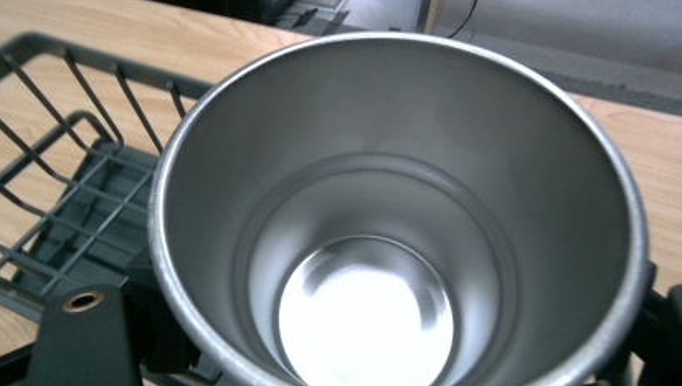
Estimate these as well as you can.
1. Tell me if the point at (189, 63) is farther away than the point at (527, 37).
no
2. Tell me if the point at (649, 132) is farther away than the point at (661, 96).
no
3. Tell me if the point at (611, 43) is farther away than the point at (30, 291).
yes
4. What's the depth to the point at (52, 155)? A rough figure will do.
The camera is 25 centimeters from the point at (52, 155).
